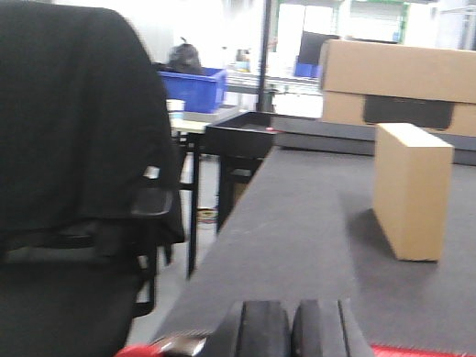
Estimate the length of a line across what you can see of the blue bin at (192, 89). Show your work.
Real size: about 14.5 cm
Opposite edges: (192, 75), (192, 111)
Apparent size = 111 - 75 = 36 px
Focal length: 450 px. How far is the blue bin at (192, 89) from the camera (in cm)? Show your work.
Depth = focal length * real size / apparent size = 450 * 14.5 / 36 = 181.2 cm
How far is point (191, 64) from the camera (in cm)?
195.5
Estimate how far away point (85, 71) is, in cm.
116.7
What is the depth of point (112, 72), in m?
1.189
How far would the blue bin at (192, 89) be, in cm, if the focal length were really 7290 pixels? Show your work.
Depth = focal length * real size / apparent size = 7290 * 14.5 / 36 = 2936.2 cm
